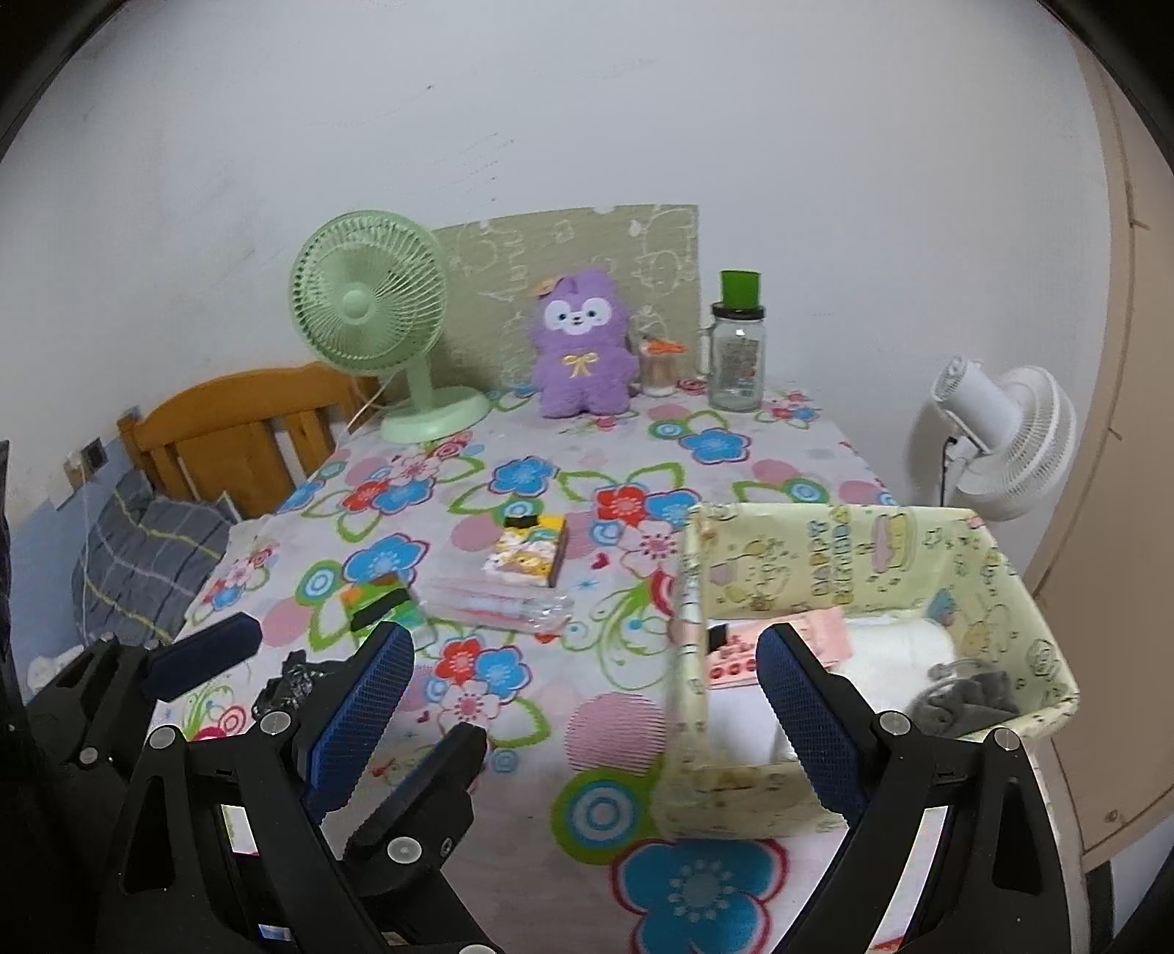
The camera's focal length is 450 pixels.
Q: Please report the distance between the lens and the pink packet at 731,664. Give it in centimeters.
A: roughly 24 centimeters
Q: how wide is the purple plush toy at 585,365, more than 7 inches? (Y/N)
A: N
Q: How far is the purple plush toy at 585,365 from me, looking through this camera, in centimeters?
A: roughly 57 centimeters
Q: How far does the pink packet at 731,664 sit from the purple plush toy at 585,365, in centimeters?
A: roughly 43 centimeters
